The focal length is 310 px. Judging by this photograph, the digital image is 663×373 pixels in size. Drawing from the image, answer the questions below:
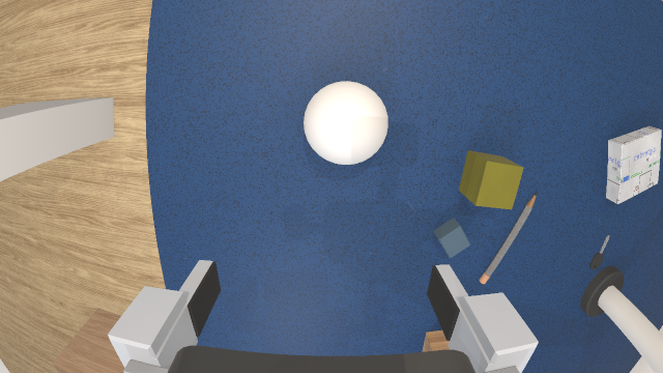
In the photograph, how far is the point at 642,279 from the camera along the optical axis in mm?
355

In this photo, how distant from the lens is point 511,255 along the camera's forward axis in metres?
0.323

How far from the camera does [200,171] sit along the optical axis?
0.289 m

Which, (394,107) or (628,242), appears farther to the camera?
(628,242)

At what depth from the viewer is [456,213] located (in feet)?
0.997

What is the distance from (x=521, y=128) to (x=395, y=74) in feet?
0.478

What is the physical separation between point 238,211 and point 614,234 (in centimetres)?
51.6

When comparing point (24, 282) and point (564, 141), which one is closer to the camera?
point (564, 141)

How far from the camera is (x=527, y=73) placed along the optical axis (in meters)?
0.255

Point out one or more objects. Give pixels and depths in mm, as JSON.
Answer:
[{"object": "pencil", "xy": [509, 240], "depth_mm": 307}, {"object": "key", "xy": [599, 257], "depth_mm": 327}, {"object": "block", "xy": [452, 237], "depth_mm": 288}, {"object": "box", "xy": [633, 164], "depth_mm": 257}, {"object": "cube", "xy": [490, 180], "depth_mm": 248}, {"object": "ball", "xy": [346, 122], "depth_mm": 209}]

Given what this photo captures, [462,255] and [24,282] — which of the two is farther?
[24,282]

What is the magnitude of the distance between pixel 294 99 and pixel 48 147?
1013mm

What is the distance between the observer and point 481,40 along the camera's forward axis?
24.7cm

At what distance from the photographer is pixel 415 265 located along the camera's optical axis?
32.4 centimetres

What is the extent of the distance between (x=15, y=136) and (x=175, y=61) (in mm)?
843

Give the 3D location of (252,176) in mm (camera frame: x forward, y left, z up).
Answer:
(291, 76, 9)

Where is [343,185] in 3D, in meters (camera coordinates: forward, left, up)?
(0.294, -0.011, 0.000)

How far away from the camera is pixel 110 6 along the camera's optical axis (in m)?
0.923
